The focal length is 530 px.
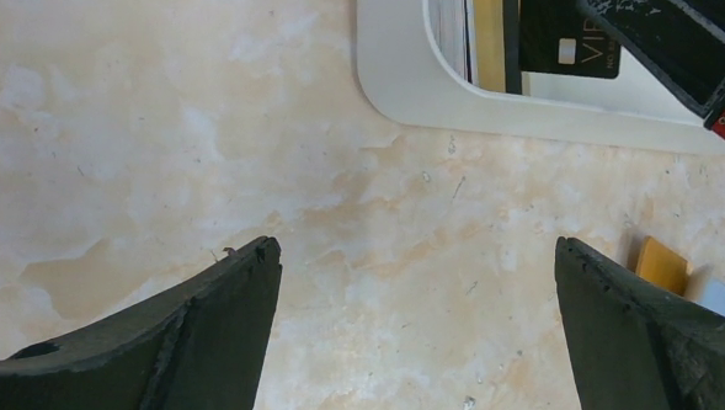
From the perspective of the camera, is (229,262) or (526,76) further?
(526,76)

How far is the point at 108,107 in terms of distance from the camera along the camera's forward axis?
0.756 ft

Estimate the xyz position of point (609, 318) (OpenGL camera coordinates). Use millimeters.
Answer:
(50, -23, -103)

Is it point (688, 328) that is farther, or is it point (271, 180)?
point (271, 180)

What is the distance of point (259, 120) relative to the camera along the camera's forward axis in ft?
0.840

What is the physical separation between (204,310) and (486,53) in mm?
255

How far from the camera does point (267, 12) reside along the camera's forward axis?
0.260 metres

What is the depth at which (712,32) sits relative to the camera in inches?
6.59

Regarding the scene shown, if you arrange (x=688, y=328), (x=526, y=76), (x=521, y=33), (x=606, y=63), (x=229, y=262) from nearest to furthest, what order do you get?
1. (x=688, y=328)
2. (x=229, y=262)
3. (x=606, y=63)
4. (x=521, y=33)
5. (x=526, y=76)

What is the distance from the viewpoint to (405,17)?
216 mm

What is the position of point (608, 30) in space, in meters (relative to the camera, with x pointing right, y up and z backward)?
(0.099, 0.070, -0.201)

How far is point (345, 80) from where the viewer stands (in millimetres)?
275

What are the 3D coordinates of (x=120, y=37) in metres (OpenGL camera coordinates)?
(-0.102, 0.071, -0.233)

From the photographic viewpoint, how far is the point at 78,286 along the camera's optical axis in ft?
0.734

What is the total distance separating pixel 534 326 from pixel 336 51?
20.0 centimetres

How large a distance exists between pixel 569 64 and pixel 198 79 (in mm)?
167

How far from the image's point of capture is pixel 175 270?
0.239 meters

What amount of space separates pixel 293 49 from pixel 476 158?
120 mm

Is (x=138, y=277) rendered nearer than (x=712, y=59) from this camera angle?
No

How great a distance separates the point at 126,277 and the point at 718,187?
429 millimetres

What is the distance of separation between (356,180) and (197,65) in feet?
0.302

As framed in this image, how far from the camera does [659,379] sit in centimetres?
8.2

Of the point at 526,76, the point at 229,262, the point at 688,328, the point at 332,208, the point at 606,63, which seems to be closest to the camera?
the point at 688,328
